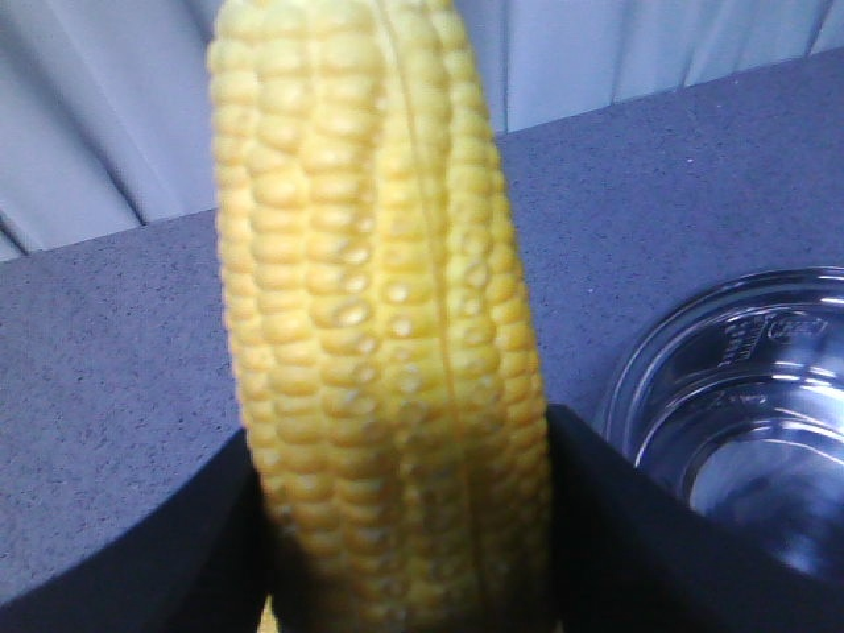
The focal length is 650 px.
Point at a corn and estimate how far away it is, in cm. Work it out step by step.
Position in the image: (383, 342)
Edge pixels: (228, 331), (526, 303)
Size in pixels = √((526 - 228)² + (331 - 303)²) = 299 px
Real size ≈ 4.4 cm
Depth = focal length × real size / size in pixels = 650 × 4.4 / 299 = 9.6 cm
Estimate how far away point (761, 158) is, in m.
0.572
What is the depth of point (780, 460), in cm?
40.2
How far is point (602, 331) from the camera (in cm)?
49.9
